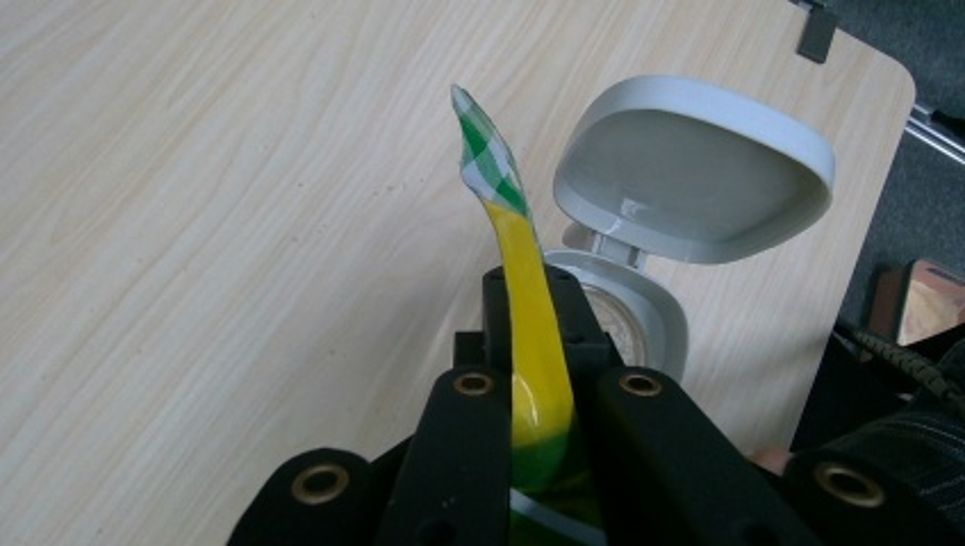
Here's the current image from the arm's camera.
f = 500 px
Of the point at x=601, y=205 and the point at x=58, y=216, the point at x=58, y=216 is lower.
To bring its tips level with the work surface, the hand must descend 7 in.
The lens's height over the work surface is 11 in.
